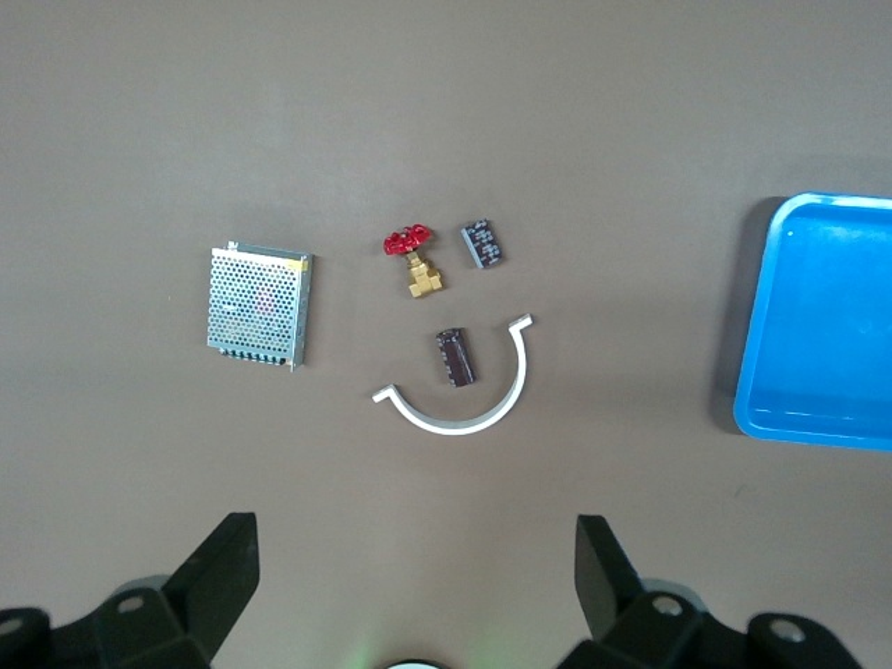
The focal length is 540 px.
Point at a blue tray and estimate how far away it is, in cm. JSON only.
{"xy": [816, 372], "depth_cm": 60.2}
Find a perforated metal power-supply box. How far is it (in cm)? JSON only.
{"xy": [258, 285], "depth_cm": 58.2}
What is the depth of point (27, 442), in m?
0.673
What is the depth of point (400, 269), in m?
0.606
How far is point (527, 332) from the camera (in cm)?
61.2
